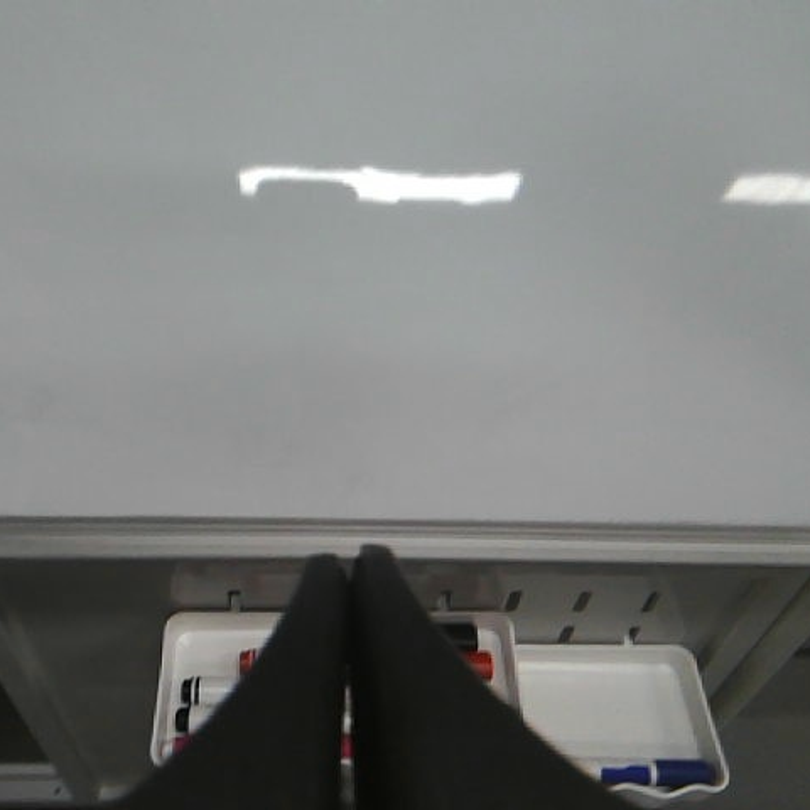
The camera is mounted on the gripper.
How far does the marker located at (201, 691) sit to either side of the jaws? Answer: left: 7.8 centimeters
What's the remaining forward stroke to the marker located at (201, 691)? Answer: approximately 26.3 centimeters
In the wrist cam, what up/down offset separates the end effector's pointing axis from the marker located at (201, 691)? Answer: down: 23.9 centimeters
